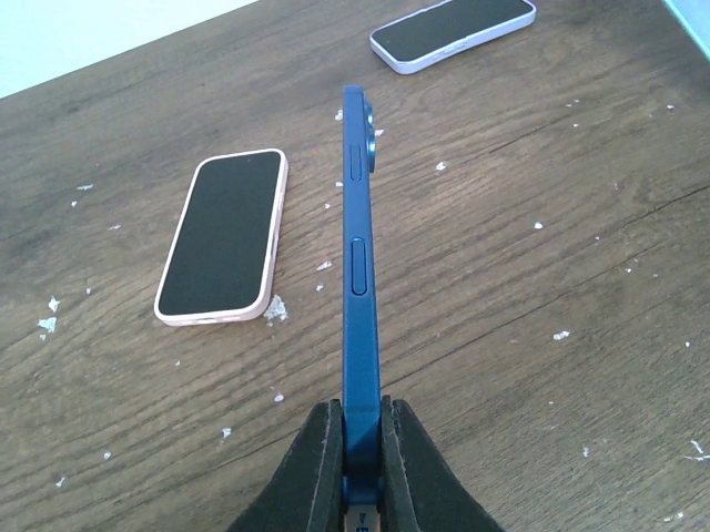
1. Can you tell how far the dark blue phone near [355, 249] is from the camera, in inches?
roughly 4.3 in
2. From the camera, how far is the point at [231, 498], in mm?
roughly 215 mm
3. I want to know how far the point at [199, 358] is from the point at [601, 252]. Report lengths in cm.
roughly 25.3 cm
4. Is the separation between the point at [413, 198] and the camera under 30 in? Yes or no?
yes
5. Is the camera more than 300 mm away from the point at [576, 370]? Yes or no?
no
